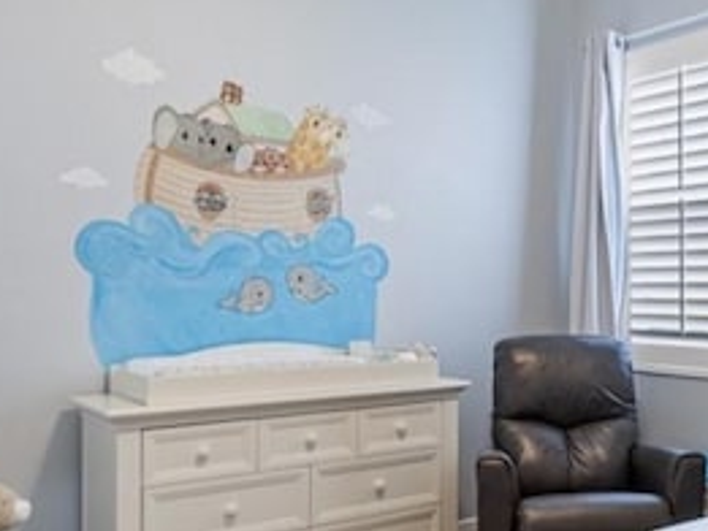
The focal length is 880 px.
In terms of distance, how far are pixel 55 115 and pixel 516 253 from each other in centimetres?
198

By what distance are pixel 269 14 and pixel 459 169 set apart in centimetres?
102

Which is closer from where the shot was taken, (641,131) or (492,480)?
(492,480)

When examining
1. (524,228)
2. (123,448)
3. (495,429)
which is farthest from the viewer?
(524,228)

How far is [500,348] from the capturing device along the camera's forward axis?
3485 millimetres

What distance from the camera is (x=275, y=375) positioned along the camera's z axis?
3137mm

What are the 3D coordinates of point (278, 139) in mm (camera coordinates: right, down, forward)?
(-267, -482, 3490)

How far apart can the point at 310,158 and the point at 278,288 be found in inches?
20.7

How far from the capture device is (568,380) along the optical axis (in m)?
3.37

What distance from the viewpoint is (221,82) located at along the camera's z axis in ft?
11.1

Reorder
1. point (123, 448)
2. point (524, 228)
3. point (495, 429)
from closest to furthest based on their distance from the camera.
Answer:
point (123, 448)
point (495, 429)
point (524, 228)

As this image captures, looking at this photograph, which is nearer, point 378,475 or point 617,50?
point 378,475

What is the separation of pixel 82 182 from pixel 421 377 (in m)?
1.35

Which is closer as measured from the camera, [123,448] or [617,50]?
[123,448]

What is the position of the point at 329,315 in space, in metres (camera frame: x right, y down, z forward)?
(-0.08, 0.20, 3.58)

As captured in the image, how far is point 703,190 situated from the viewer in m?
3.47

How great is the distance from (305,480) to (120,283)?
931mm

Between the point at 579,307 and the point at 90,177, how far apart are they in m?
2.08

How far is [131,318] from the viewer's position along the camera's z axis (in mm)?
3249

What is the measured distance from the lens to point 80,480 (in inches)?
125

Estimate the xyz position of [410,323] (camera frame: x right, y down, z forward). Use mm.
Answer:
(256, 248, 3749)

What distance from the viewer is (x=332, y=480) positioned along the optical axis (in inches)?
123

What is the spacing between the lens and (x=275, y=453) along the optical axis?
3015 millimetres
